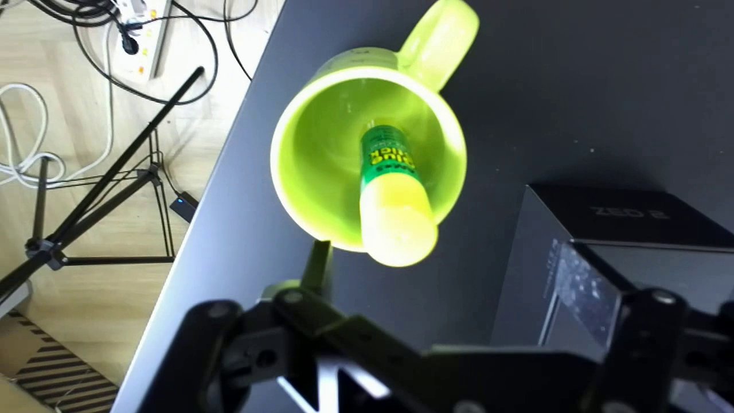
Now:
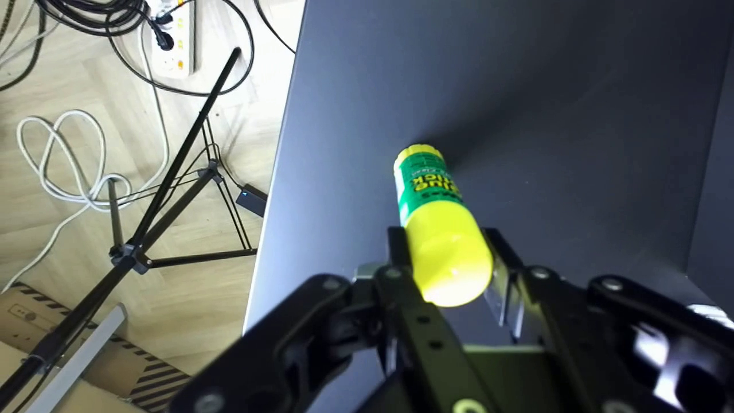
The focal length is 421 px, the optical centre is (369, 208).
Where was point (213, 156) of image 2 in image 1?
[156, 160]
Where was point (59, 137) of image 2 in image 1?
[0, 106]
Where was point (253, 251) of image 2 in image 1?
[173, 259]
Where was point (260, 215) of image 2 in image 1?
[188, 224]
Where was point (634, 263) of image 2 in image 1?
hidden
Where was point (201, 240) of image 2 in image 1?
[127, 234]
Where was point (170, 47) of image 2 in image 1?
[134, 52]
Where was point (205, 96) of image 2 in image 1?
[161, 103]
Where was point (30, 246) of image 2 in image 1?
out of view
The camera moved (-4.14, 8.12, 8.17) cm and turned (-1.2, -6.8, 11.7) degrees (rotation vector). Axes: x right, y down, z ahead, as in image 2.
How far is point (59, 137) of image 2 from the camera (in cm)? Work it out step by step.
Same point in image 1: (0, 106)
Lens distortion: small
Corrected for the turn = (0, 106) rotated by (1.2, 6.8, -11.7) degrees = (67, 172)
Parallax in y = 172 - 137 = 35 px
Pixels from centre = 172 - 208 = -36 px
Depth = (focal length * move down - pixels from centre * move ahead) / parallax = (421 * 8.12 - (-36) * 8.17) / 35 = (3418.52 - (-294.12)) / 35 = 3712.64 / 35 = 106.1 cm
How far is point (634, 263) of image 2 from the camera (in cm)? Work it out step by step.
Same point in image 1: hidden, so can't triangulate
Estimated depth ≈ 27.8 cm
